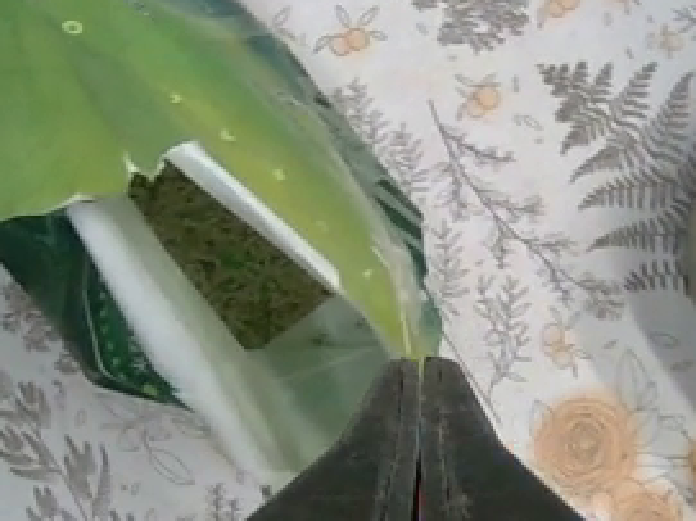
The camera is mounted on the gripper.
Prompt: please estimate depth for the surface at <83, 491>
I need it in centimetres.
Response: approx. 39.8 centimetres

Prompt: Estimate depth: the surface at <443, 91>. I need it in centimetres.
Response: approx. 43.1 centimetres

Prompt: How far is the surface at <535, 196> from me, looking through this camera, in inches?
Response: approx. 16.8 inches

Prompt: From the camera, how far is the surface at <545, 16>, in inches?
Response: approx. 17.3 inches

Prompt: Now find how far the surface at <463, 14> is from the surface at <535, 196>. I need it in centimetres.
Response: approx. 8.6 centimetres

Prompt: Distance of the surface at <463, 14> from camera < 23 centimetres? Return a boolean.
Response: false

